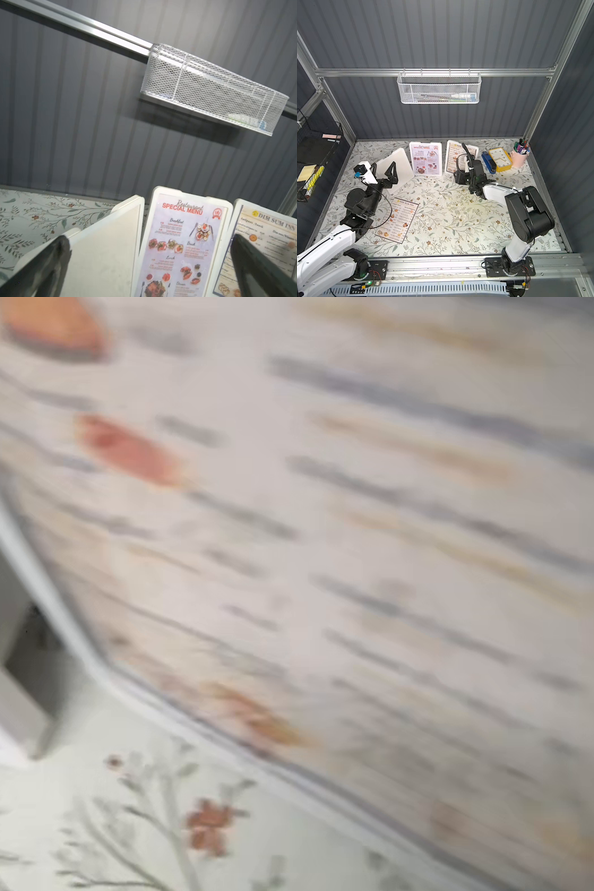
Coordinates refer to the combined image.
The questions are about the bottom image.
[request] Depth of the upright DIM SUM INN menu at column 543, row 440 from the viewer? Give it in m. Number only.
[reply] 0.076
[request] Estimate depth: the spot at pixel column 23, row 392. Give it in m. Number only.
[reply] 0.108
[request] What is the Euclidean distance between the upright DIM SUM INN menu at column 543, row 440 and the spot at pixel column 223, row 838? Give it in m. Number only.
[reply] 0.134
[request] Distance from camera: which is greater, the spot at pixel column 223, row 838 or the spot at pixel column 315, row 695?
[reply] spot at pixel column 223, row 838
